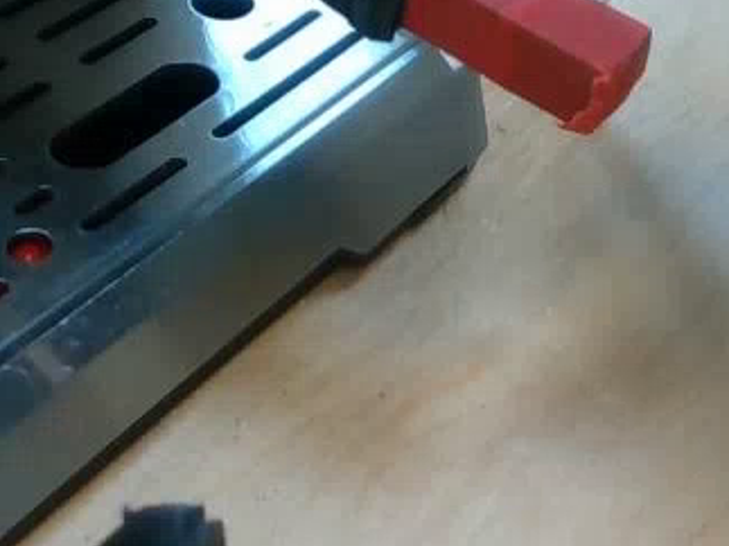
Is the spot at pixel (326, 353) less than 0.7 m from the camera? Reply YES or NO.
YES

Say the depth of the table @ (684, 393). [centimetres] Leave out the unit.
40.7

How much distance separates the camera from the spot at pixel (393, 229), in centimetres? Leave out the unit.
44.6

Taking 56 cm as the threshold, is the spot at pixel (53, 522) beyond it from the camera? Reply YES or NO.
NO

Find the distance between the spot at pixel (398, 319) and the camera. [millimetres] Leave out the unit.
419

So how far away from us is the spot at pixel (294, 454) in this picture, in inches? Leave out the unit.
14.9

